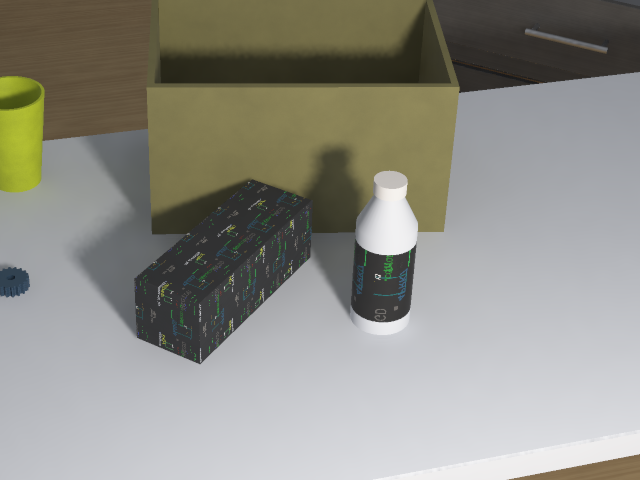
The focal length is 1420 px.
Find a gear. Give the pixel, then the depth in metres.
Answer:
[13,282], 1.346 metres

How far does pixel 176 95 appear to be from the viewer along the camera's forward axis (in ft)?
4.425

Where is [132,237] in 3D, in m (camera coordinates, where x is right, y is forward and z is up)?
(-0.190, 1.433, 0.003)

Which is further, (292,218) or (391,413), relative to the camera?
(292,218)

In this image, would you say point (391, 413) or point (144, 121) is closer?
point (391, 413)

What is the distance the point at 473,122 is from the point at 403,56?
0.141m

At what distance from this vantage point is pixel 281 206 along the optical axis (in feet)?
4.478

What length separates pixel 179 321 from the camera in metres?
1.260

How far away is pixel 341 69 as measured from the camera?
1.564 meters

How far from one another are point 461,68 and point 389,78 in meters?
1.110

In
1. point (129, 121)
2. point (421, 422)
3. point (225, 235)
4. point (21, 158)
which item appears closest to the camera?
point (421, 422)

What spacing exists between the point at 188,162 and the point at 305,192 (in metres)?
0.122

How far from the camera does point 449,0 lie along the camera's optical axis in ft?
7.711

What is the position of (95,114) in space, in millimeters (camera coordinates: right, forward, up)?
(-481, 3030, 269)

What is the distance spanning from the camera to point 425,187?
1.430m

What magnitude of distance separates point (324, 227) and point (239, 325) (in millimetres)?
177

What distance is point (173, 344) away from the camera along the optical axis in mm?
1280

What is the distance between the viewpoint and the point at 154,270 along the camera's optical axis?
1.272 meters
